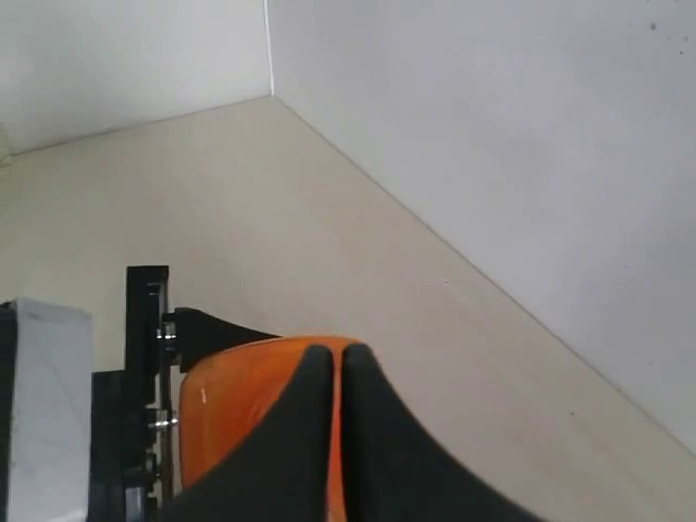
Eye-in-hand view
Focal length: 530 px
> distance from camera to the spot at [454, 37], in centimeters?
47.6 cm
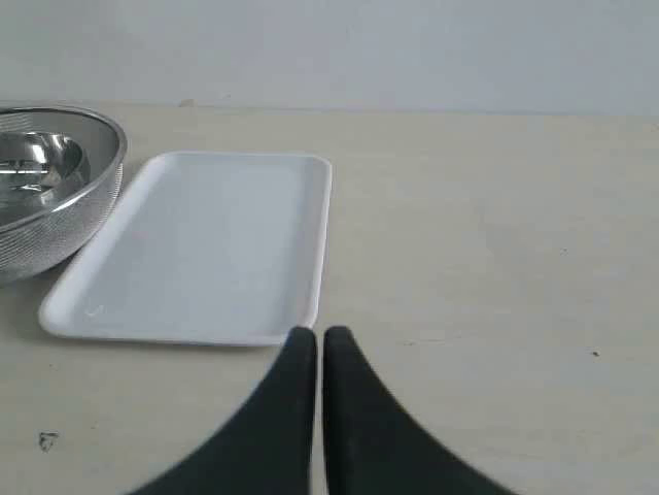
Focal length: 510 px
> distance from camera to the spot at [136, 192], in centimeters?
48.9 cm
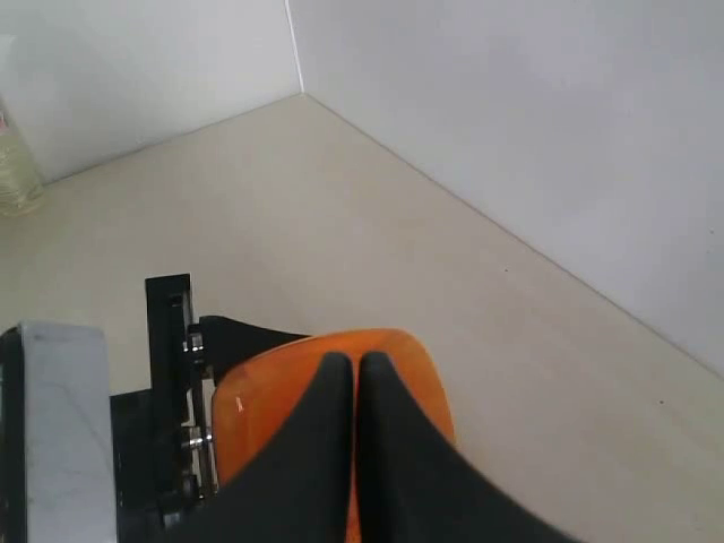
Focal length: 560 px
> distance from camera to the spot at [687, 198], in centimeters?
37.9 cm
